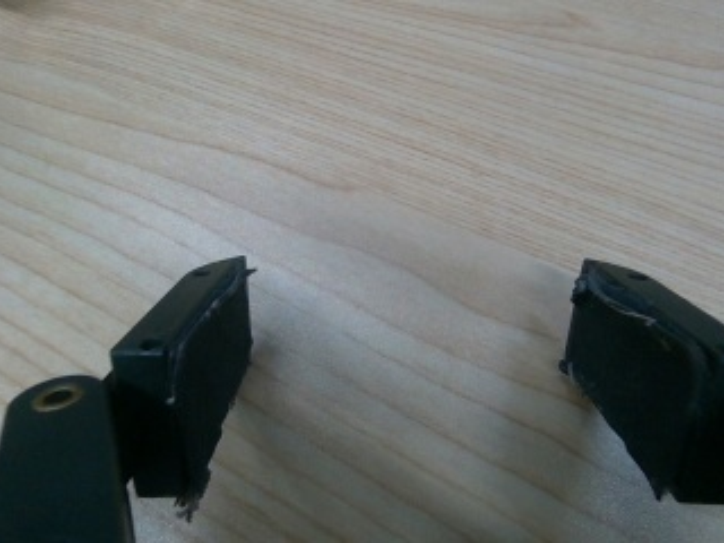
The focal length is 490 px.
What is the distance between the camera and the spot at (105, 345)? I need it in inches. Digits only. 4.2
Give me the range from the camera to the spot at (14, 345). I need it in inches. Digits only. 4.2
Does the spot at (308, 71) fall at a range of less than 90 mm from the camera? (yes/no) No
